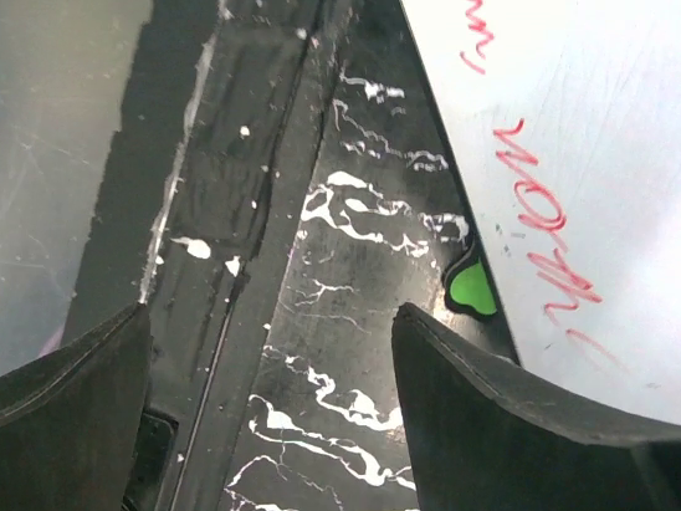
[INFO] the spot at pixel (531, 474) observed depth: 7.2 centimetres
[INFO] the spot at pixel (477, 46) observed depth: 22.6 centimetres
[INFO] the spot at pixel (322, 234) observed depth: 37.8 centimetres
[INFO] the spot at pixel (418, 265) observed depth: 37.7 centimetres
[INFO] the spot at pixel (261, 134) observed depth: 37.9 centimetres
